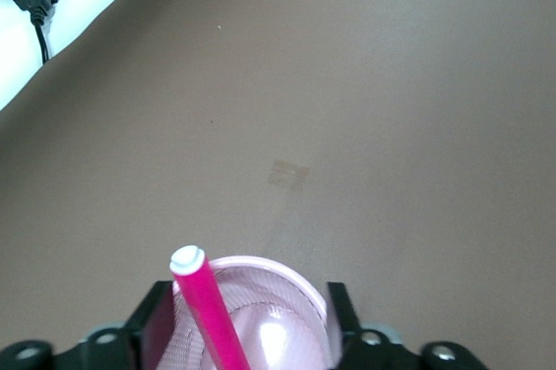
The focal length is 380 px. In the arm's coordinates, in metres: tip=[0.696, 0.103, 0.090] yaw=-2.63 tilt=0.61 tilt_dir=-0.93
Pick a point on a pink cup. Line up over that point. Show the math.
Pink cup: pixel (295, 283)
Where the gripper would land: (272, 321)
Offset right in the picture ≈ 0.020 m
Offset up in the picture ≈ 0.006 m
Picture right, in the arm's axes = (cos(yaw), sin(yaw)) = (cos(-2.63), sin(-2.63)) = (-0.872, -0.490)
Picture up, in the arm's axes = (-sin(yaw), cos(yaw)) = (0.490, -0.872)
Move = offset right · picture right + offset up · picture up = 0.020 · (-0.872, -0.490) + 0.006 · (0.490, -0.872) = (-0.015, -0.015) m
Goal = tip + move = (0.696, 0.103) + (-0.015, -0.015) = (0.681, 0.088) m
Distance to move = √((-0.015)² + (-0.015)²) = 0.021 m
Lined up before moving (within 0.02 m)? 0.021 ≥ 0.02, so no
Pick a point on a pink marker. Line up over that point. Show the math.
Pink marker: pixel (214, 322)
Where the gripper would land: (272, 321)
Offset right in the picture ≈ -0.017 m
Offset up in the picture ≈ -0.008 m
Picture right, in the arm's axes = (cos(yaw), sin(yaw)) = (cos(-2.63), sin(-2.63)) = (-0.872, -0.490)
Picture up, in the arm's axes = (-sin(yaw), cos(yaw)) = (0.490, -0.872)
Move = offset right · picture right + offset up · picture up = -0.017 · (-0.872, -0.490) + (-0.008) · (0.490, -0.872) = (0.011, 0.015) m
Goal = tip + move = (0.696, 0.103) + (0.011, 0.015) = (0.707, 0.118) m
Distance to move = √(0.011² + 0.015²) = 0.019 m
Lined up before moving (within 0.02 m)? 0.019 < 0.02, so yes
